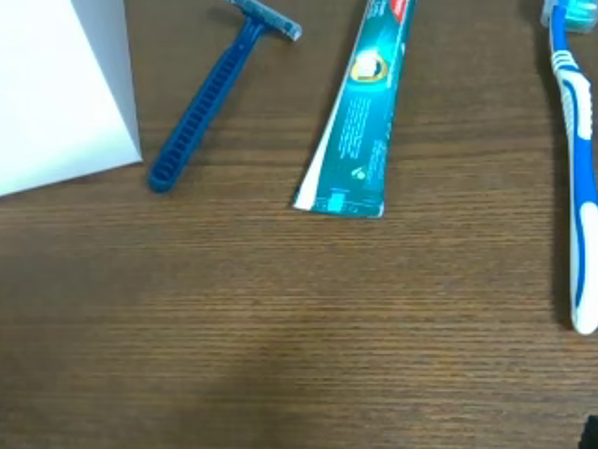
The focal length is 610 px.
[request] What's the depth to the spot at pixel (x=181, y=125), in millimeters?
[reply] 267 millimeters
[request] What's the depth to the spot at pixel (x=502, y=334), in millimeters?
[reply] 209 millimeters
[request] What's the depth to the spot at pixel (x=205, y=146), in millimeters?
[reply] 271 millimeters
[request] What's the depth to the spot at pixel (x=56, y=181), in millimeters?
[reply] 265 millimeters
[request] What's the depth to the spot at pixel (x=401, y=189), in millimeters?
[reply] 248 millimeters
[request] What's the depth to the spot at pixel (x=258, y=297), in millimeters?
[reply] 224 millimeters
